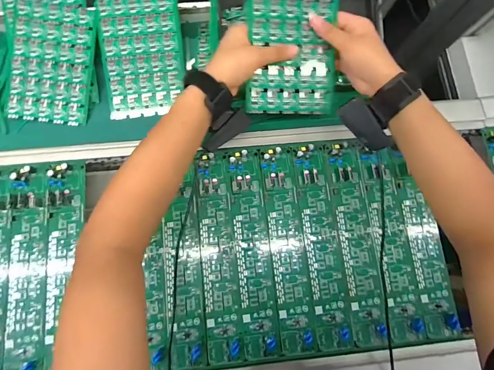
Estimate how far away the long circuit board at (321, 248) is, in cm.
45.3
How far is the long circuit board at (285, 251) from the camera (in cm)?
45.1
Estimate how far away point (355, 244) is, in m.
0.450
